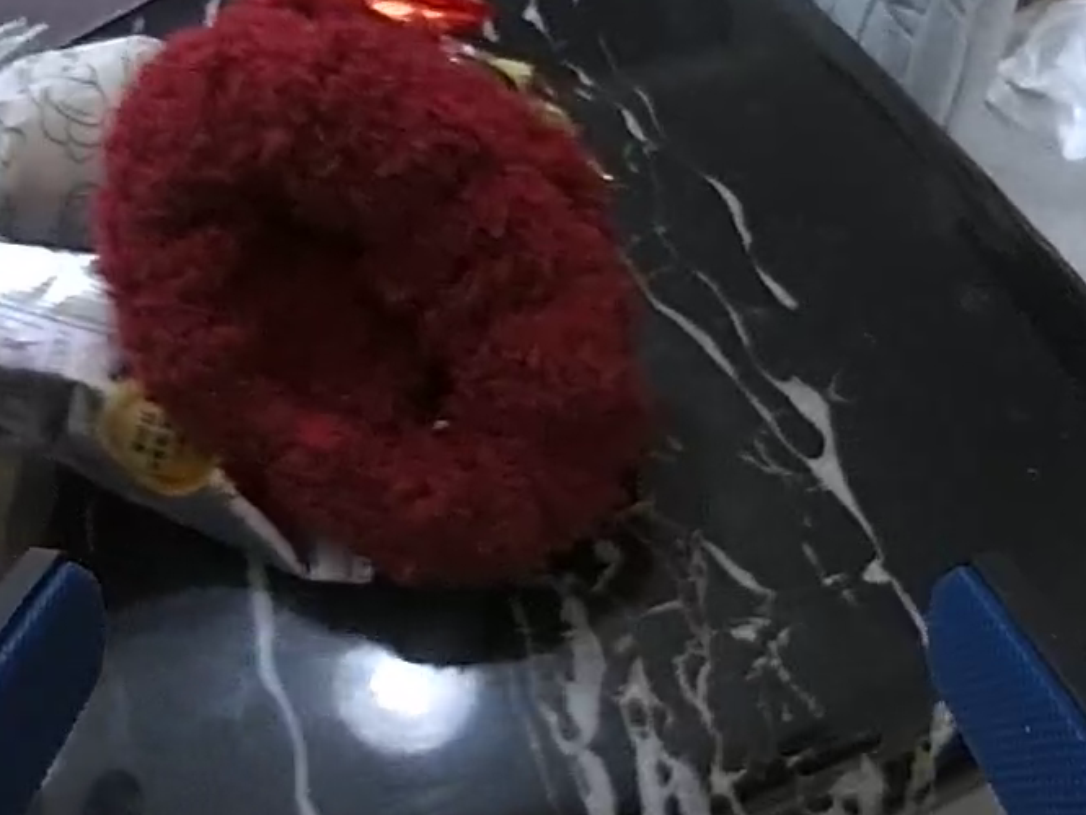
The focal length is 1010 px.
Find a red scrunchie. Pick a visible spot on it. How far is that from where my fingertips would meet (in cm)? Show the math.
Where the fingertips would meet: pixel (526, 538), depth: about 12.9 cm
Red scrunchie: pixel (377, 292), depth: about 15.7 cm
Ahead = object depth - fingertip depth = 15.7 - 12.9 = 2.8 cm
Right of the fingertips: about -2.3 cm
Down from the fingertips: about -3.2 cm
Straight-line distance = sqrt(ahead^2 + right^2 + down^2) = sqrt(2.8^2 + (-2.3)^2 + (-3.2)^2) = 4.8 cm
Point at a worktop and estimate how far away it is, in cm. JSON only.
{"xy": [866, 325], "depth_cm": 20.2}
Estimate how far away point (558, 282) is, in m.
0.15
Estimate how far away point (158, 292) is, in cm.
14.9
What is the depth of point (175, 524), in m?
0.19
